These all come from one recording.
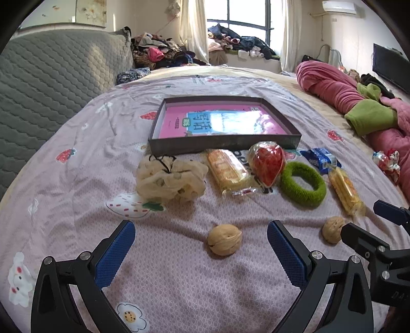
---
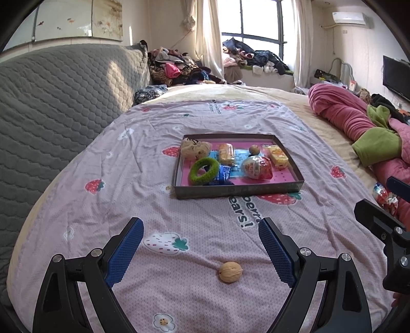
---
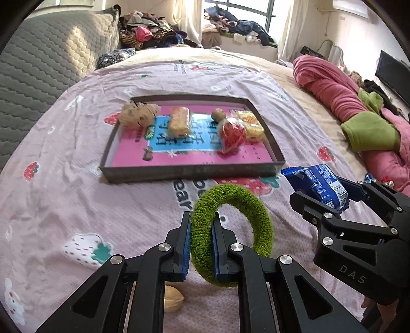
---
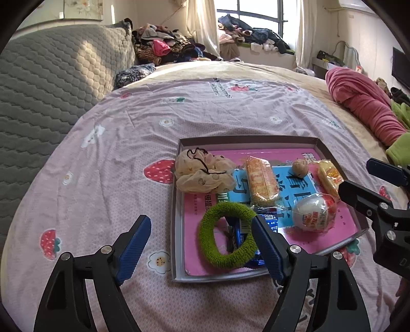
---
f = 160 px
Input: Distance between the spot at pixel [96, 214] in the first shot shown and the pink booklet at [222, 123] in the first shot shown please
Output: 315 millimeters
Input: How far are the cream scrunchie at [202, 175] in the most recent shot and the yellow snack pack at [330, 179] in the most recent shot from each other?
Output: 222 millimeters
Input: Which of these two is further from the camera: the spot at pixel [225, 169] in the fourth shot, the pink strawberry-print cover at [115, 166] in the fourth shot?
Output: the pink strawberry-print cover at [115, 166] in the fourth shot
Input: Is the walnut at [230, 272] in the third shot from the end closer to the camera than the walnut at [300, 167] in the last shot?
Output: yes
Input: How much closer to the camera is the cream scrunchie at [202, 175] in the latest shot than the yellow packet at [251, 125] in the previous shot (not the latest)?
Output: 114 millimeters
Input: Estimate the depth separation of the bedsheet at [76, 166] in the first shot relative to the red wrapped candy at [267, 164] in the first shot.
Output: 54 millimeters
